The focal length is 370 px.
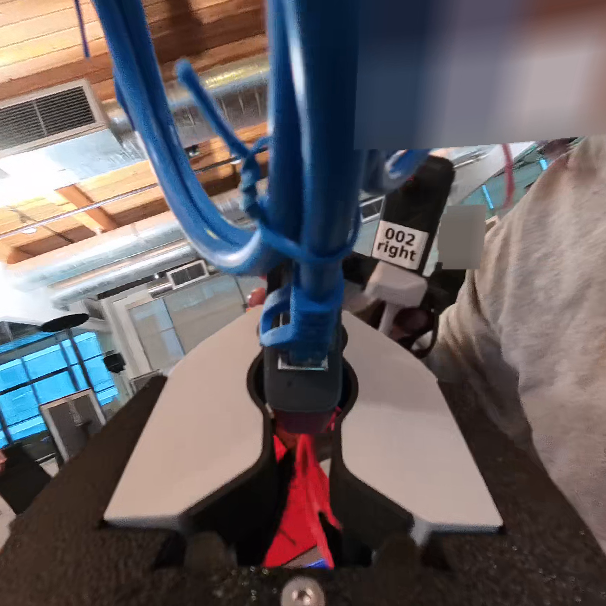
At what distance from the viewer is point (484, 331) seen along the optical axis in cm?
35.7

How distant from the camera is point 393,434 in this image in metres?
0.08

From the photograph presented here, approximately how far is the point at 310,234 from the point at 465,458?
0.05m

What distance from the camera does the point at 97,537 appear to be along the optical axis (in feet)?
0.18

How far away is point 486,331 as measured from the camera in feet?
1.17

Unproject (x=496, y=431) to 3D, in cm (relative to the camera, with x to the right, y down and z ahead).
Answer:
(4.1, 2.8, 7.7)

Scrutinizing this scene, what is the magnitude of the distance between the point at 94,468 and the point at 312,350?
0.05m

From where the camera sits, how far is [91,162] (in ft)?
8.59

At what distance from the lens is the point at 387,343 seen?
10.7cm

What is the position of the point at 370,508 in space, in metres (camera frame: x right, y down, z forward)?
(0.012, 0.038, 0.065)

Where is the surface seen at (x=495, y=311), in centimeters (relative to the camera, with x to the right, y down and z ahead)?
(17.0, 1.1, 33.3)

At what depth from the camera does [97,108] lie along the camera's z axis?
238.8cm

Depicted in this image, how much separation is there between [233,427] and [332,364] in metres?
0.03

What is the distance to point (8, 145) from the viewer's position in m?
2.30

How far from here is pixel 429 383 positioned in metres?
0.09
